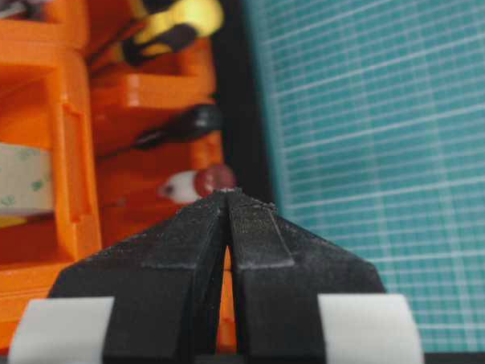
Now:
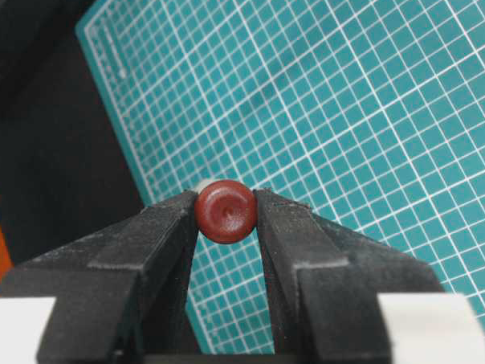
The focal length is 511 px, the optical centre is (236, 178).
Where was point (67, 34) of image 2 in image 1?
out of view
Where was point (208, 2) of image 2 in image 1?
out of view
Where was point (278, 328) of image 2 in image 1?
on the gripper
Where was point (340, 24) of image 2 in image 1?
out of view
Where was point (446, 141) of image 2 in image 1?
out of view
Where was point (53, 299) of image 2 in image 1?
on the gripper
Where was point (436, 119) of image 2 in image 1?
out of view
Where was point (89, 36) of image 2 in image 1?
out of view
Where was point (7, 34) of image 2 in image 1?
out of view
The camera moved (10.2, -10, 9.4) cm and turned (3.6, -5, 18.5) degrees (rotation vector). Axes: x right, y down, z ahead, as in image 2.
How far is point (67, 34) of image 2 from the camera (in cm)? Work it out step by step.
Same point in image 1: out of view, so can't triangulate
Estimated depth ~ 42.9 cm
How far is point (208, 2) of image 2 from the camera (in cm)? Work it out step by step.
Same point in image 1: out of view, so can't triangulate
Estimated depth ~ 33.5 cm
